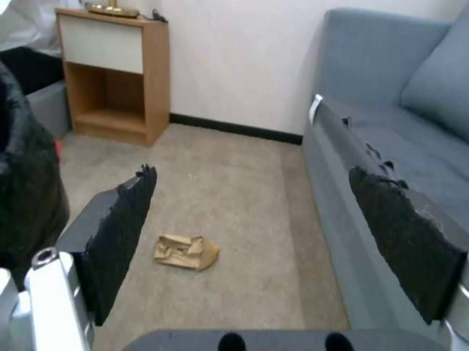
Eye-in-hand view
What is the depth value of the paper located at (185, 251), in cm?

It's about 67.5 cm away.

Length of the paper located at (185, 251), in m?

Looks like 0.178 m.

